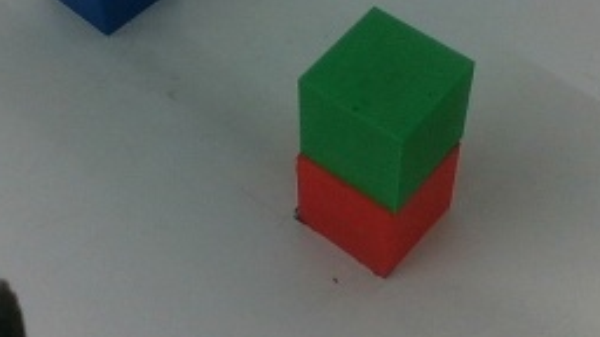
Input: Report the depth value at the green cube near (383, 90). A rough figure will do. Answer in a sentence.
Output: The green cube near (383, 90) has a depth from the camera of 40 centimeters.
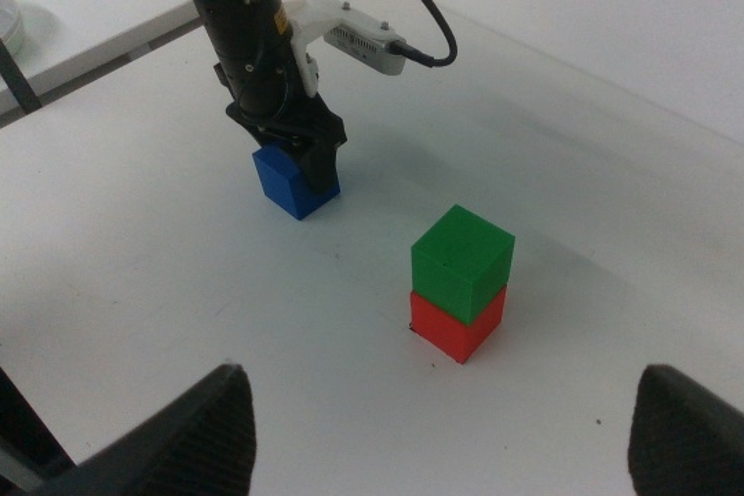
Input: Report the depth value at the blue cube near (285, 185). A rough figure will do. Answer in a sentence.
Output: The blue cube near (285, 185) has a depth from the camera of 53 centimeters.
